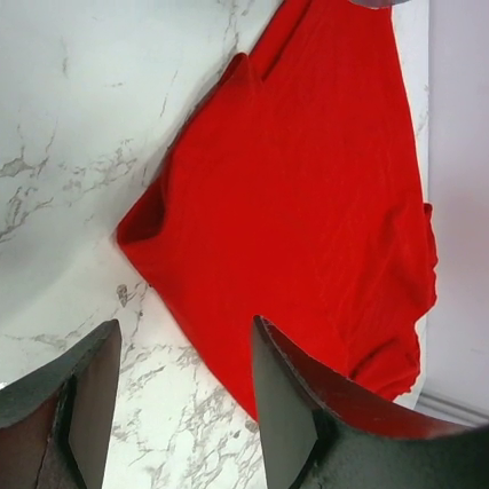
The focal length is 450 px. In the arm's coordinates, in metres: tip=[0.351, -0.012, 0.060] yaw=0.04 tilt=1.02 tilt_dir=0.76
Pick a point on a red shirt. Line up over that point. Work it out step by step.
Red shirt: pixel (308, 207)
Going straight down, the gripper lands at: (86, 301)
Gap right in the picture: about 0.188 m
Gap up in the picture: about 0.018 m
Picture right, in the arm's axes = (cos(yaw), sin(yaw)) = (cos(0.04), sin(0.04)) = (0.999, 0.040)
Picture up, in the arm's axes = (-sin(yaw), cos(yaw)) = (-0.040, 0.999)
Move = gap right * picture right + gap up * picture up = 0.188 * (0.999, 0.040) + 0.018 * (-0.040, 0.999) = (0.187, 0.026) m
Target = tip + move = (0.351, -0.012) + (0.187, 0.026) = (0.538, 0.014) m
Length of the move = sqrt(0.187^2 + 0.026^2) = 0.189 m
Already lined up (within 0.02 m)? 0.189 >= 0.02, so no
